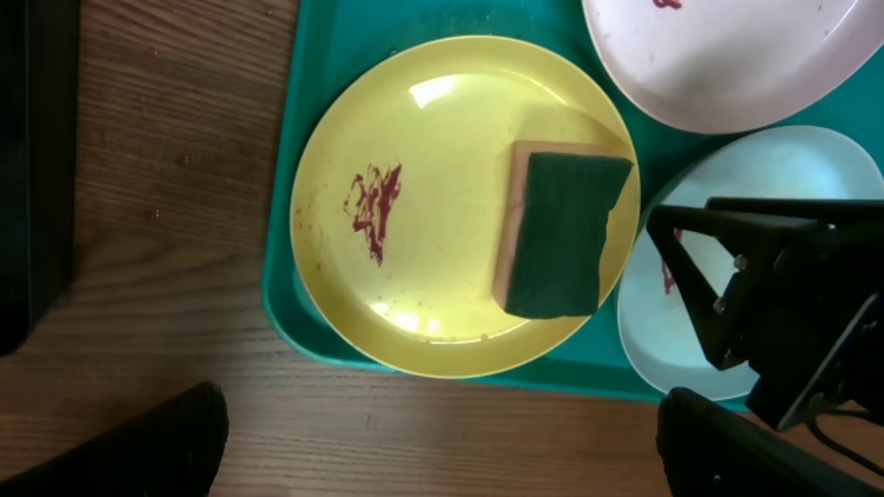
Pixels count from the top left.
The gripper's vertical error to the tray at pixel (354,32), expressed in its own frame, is 2.8 inches up.
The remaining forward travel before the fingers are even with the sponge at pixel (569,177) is 5.7 inches.
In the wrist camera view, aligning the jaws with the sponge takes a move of 2.5 inches right and 0.3 inches up.
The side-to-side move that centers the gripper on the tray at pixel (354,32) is 1.7 inches left.
